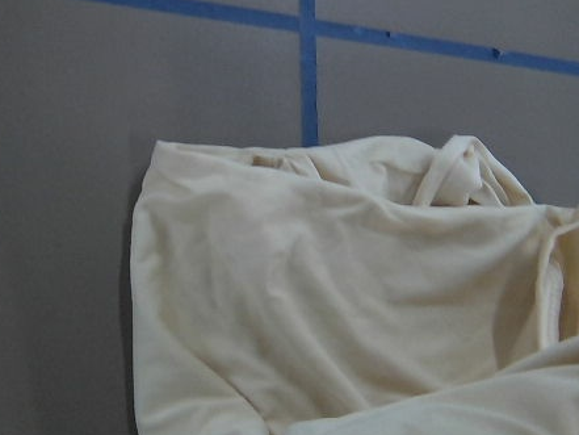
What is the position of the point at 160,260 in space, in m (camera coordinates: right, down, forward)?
(-0.060, 0.020, 0.284)

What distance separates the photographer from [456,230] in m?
0.35

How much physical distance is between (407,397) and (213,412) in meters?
0.11

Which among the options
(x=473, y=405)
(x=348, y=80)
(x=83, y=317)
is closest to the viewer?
(x=473, y=405)

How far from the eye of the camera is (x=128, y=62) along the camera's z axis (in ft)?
1.01

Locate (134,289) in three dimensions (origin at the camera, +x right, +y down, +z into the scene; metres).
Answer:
(-0.071, 0.033, 0.278)

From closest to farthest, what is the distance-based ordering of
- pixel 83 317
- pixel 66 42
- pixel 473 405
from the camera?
pixel 473 405 → pixel 83 317 → pixel 66 42

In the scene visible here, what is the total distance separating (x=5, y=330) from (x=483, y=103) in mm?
298

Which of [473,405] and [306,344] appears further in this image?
[306,344]

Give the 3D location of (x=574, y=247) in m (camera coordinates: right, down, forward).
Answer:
(0.162, 0.017, 0.359)

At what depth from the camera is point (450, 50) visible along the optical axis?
0.38 m

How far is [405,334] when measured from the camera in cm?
33.2

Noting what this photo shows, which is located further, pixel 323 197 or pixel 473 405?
pixel 323 197

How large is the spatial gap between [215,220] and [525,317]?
0.19 meters

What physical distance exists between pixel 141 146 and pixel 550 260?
0.24m

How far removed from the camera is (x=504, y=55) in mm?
396

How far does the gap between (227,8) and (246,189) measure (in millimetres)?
105

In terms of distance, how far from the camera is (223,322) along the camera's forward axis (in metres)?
0.29

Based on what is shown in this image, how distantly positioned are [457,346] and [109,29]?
0.25 m

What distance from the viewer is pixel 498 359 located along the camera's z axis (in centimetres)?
34.9

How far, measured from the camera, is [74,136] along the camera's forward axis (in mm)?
292

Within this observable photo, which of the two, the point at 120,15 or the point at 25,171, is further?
the point at 120,15

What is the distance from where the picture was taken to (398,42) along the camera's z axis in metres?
0.37
